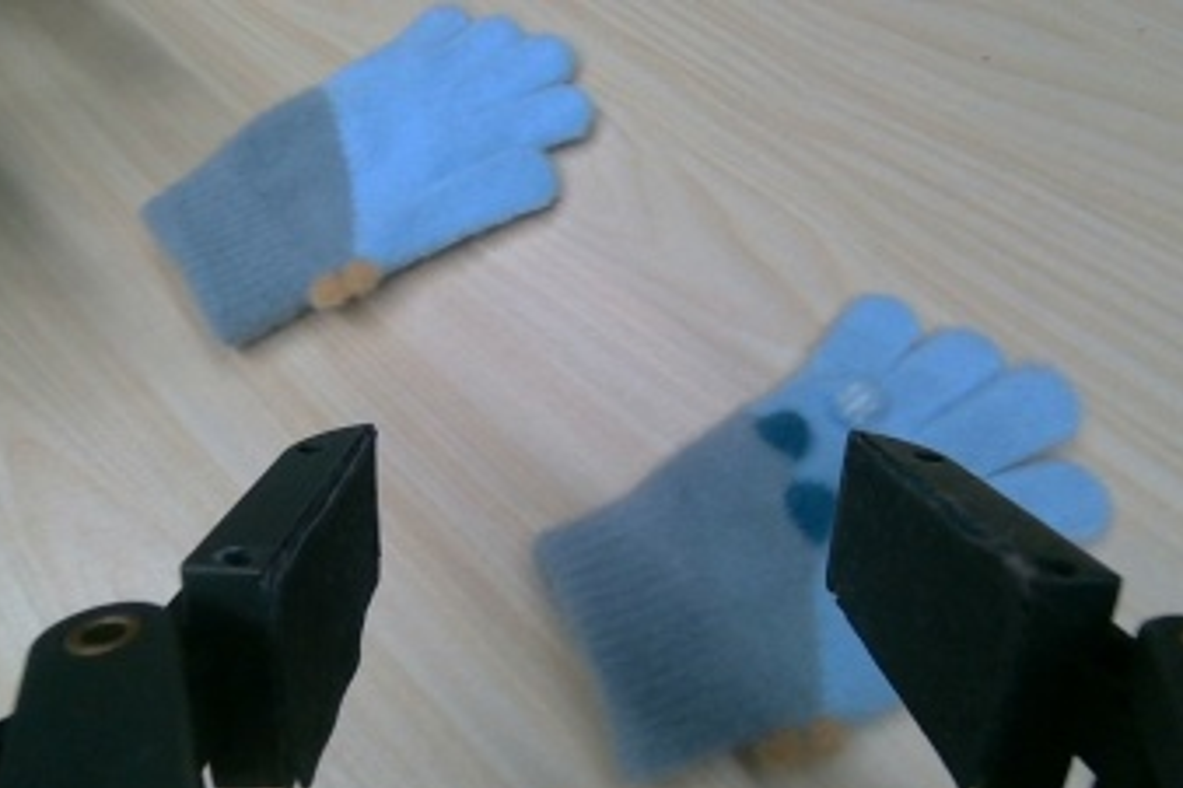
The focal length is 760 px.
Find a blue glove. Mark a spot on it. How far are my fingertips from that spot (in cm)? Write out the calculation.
Where the fingertips would meet: pixel (591, 464), depth ≈ 11.2 cm
Blue glove: pixel (393, 162), depth ≈ 22.2 cm
Ahead = object depth - fingertip depth = 22.2 - 11.2 = 11.0 cm
Right of the fingertips ≈ -4.9 cm
Down from the fingertips ≈ -8.2 cm
Straight-line distance = sqrt(ahead^2 + right^2 + down^2) = sqrt(11.0^2 + (-4.9)^2 + (-8.2)^2) = 14.6 cm
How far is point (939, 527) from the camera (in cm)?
7.8
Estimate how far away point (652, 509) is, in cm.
17.2
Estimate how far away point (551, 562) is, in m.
0.170
